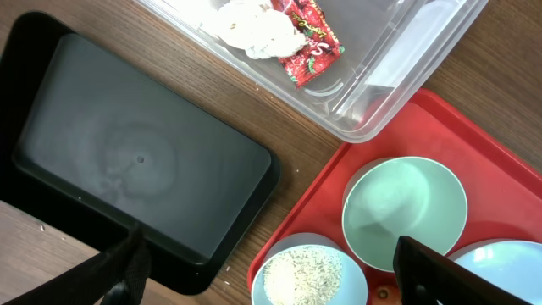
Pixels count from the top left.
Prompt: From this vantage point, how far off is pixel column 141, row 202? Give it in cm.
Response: Approximately 31.1cm.

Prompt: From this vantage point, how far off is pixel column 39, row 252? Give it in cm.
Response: Approximately 32.8cm.

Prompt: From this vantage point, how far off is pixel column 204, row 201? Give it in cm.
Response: Approximately 31.0cm.

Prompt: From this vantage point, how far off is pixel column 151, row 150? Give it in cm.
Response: Approximately 29.8cm.

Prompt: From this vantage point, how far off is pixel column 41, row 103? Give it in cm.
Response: Approximately 28.8cm.

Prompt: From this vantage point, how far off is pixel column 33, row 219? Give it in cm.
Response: Approximately 31.8cm.

